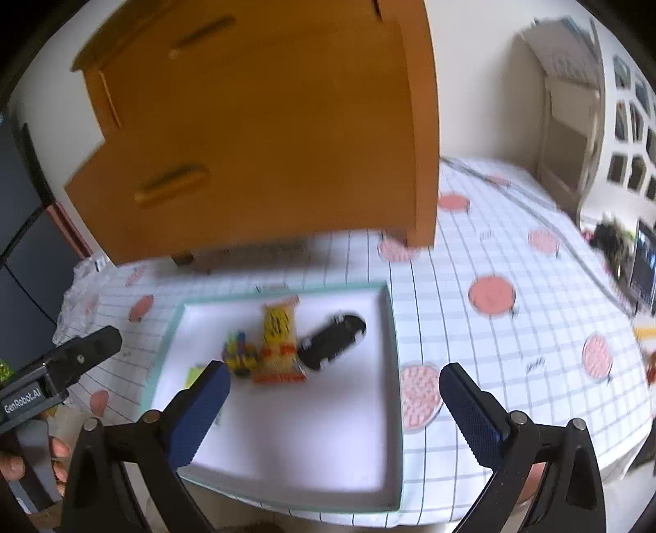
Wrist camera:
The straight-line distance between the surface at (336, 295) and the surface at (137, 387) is 322mm.
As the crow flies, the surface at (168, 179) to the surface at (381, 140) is 159mm.
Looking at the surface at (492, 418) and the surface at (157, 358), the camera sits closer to the surface at (492, 418).
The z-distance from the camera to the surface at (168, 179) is 154mm.
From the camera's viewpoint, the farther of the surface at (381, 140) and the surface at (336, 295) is the surface at (336, 295).
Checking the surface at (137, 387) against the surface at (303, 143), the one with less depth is the surface at (303, 143).
